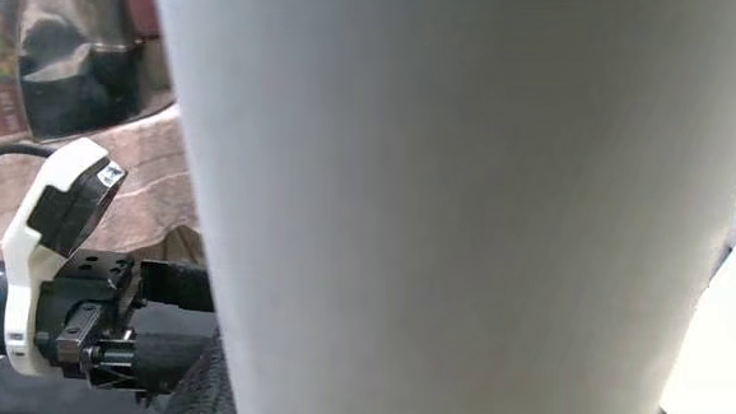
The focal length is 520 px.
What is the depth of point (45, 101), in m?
0.585
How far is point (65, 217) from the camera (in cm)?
23.5
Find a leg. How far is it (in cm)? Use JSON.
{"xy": [446, 255], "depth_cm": 4.3}
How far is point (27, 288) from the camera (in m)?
0.239
